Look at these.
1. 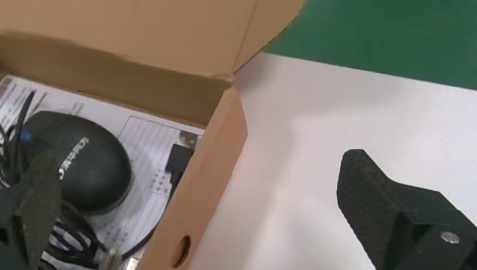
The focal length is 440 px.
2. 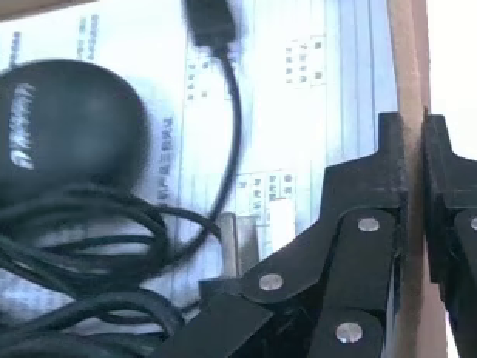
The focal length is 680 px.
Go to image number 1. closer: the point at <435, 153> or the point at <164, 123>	the point at <435, 153>
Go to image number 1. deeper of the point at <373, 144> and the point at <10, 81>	the point at <10, 81>
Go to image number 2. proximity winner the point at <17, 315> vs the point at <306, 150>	the point at <306, 150>
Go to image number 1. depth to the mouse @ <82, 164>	23.4 centimeters
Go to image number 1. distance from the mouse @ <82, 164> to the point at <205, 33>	9.7 centimeters
